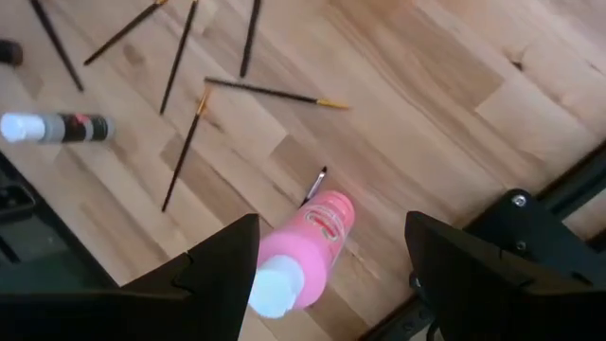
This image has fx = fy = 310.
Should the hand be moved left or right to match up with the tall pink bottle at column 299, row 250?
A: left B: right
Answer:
A: left
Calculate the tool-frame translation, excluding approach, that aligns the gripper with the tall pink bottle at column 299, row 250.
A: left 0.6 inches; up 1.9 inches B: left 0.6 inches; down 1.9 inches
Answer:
B: left 0.6 inches; down 1.9 inches
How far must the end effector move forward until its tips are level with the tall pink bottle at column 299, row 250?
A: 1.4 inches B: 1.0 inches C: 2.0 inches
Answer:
C: 2.0 inches
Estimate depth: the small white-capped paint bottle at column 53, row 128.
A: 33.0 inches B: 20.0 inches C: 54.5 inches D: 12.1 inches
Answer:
D: 12.1 inches
